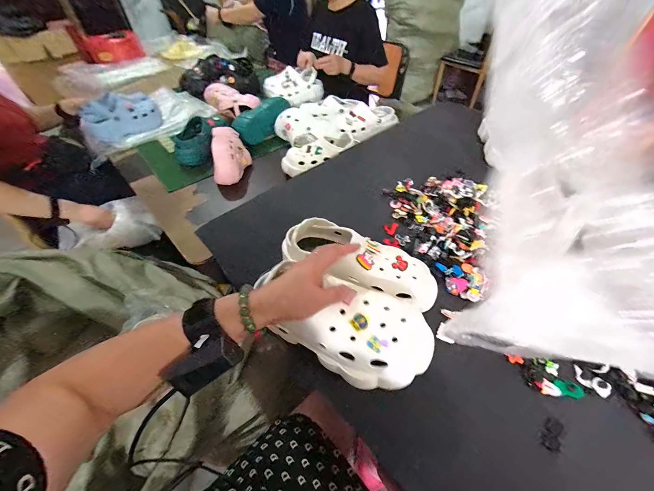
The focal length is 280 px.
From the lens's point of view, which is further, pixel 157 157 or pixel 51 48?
pixel 51 48

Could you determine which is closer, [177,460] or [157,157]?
[177,460]

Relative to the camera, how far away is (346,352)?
363mm

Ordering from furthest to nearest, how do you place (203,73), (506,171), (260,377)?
1. (203,73)
2. (506,171)
3. (260,377)

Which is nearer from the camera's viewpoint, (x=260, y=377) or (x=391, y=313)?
(x=391, y=313)

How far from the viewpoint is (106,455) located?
0.439m

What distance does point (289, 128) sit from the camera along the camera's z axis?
0.977 meters

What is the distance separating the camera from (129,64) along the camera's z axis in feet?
4.415

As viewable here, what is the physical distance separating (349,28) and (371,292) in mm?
1330

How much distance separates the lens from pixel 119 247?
100.7 centimetres

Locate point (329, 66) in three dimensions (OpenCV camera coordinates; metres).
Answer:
(0.011, -0.792, 1.230)

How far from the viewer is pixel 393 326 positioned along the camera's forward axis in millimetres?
351

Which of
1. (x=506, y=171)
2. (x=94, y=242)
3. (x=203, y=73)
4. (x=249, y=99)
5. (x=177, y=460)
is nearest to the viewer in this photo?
(x=177, y=460)

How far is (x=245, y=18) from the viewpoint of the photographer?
1.755m

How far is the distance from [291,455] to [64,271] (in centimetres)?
71.1

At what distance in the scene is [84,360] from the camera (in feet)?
0.943

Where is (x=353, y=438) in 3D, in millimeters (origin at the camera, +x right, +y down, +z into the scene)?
(51, 367, 530)

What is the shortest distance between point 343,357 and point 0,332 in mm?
732

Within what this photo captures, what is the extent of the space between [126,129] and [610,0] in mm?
1416

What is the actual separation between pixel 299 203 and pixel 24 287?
666 millimetres

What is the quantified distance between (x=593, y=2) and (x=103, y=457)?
129.9 centimetres

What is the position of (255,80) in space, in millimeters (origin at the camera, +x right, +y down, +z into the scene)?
(-327, -754, 1269)

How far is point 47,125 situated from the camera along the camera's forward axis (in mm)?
1073
